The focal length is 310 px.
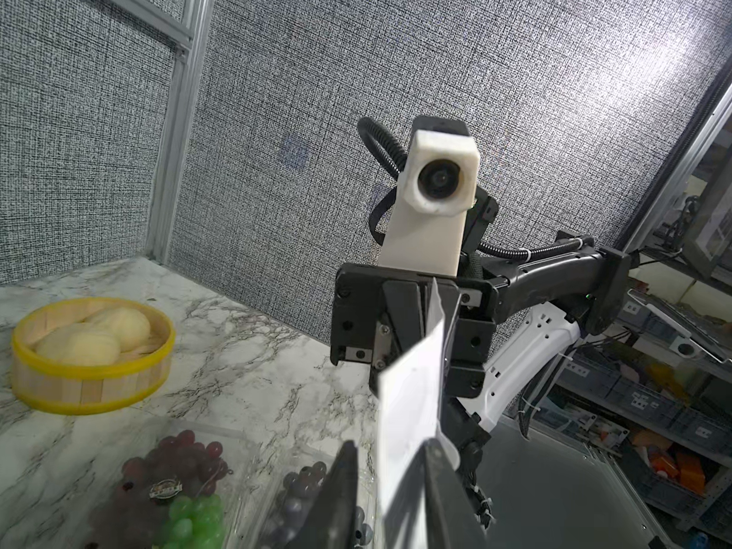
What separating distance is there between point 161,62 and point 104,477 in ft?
2.21

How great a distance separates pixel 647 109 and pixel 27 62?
1.01 m

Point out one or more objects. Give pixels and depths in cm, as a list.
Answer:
- red-green grape box (173, 494): 28.5 cm

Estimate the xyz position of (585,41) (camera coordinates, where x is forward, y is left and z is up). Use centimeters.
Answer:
(55.0, -40.8, 40.6)

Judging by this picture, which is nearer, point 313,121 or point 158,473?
point 158,473

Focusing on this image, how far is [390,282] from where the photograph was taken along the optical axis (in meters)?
0.17

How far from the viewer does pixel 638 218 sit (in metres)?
0.59

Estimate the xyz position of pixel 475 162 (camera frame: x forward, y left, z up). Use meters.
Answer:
(0.146, -0.053, 0.051)

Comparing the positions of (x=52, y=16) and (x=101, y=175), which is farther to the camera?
(x=101, y=175)

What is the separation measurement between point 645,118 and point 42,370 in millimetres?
994

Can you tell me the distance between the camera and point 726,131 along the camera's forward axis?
21.10 inches

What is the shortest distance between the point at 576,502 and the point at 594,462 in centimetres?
19.7

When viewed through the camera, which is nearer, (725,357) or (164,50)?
(725,357)

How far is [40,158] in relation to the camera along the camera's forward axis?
518mm

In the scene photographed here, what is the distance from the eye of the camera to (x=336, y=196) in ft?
2.31

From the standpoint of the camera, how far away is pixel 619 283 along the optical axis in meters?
0.39

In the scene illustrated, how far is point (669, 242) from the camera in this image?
0.47 metres

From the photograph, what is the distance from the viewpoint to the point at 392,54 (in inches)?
24.24
